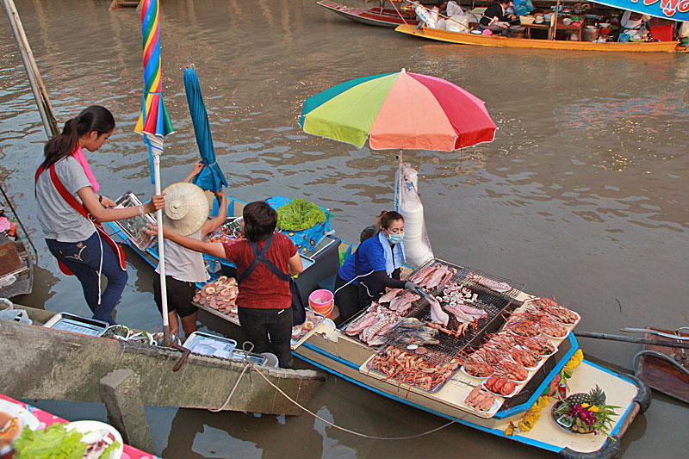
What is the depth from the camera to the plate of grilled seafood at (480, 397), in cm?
405.1
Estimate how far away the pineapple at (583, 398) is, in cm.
428.9
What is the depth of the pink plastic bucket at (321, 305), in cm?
555.1
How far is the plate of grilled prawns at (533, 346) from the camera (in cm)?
453.5
